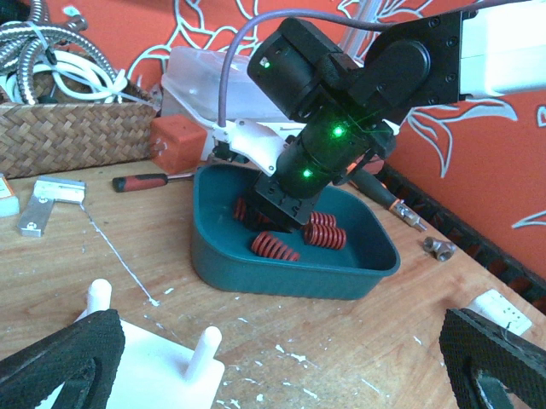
[request] which way to nudge the arm for the screwdriver at (x=137, y=182), left or right
[reply] left
[request] left or right of the gripper, the metal bracket at (x=49, y=189)?
[reply] left
[request] The large red spring at (x=322, y=236), relative to the gripper: left side or right side?
[reply] right
[request] Depth reading at the large red spring at (x=322, y=236)?
[reply] ~44.3 centimetres
[request] How far does the hand have to reach forward to get level with the screwdriver at (x=137, y=182)?
[reply] ~30.6 centimetres
